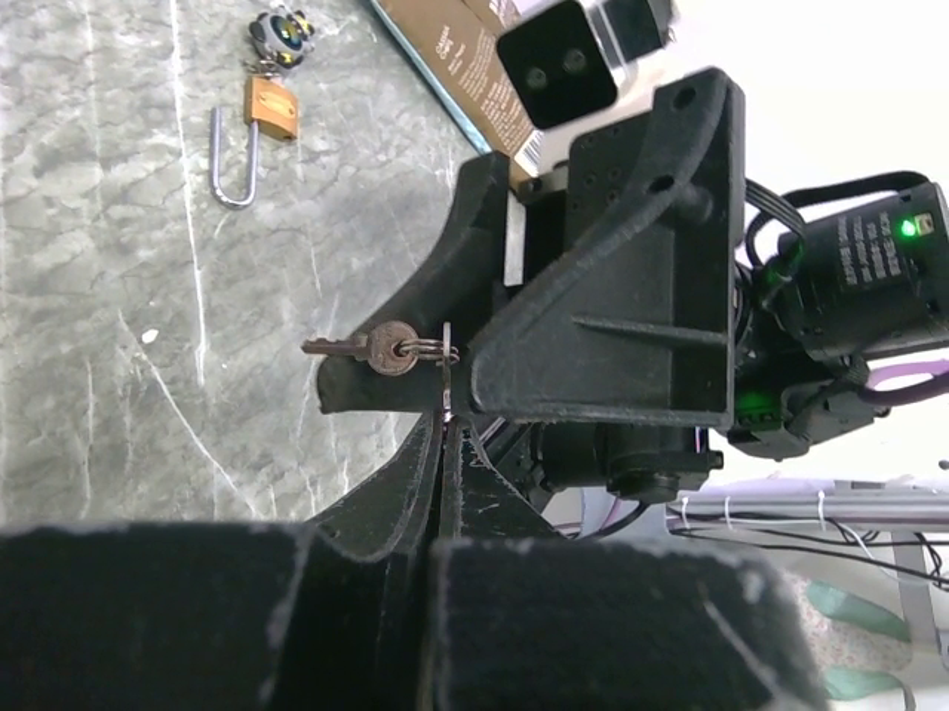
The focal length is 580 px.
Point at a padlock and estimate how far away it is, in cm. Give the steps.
Pixel: (269, 102)
Edges: (271, 80), (271, 137)
Span in the image = 137 - 80 = 57 px
Physical span ~ 3.2 cm
Distance from the camera = focal length * physical span / span in the image = 580 * 3.2 / 57 = 32.6 cm
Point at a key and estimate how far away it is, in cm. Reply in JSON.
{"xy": [377, 348], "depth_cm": 15.2}
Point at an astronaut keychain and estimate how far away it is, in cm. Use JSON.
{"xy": [282, 33], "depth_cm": 32.6}
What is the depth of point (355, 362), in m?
0.167
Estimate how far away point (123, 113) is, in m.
0.266
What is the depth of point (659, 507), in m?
0.766
